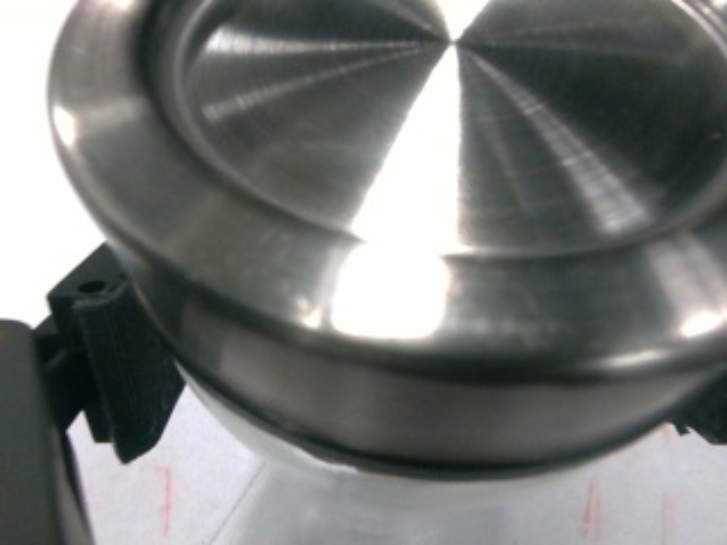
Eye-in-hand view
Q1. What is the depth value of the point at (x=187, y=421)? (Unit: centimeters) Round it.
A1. 16 cm

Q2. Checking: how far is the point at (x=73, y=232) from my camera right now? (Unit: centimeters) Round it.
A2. 19 cm

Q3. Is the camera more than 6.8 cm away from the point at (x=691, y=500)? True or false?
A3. True

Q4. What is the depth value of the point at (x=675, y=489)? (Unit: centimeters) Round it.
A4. 15 cm

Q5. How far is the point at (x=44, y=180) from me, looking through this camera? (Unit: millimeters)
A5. 207 mm

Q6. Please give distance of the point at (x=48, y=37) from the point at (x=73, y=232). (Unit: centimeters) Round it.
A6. 13 cm

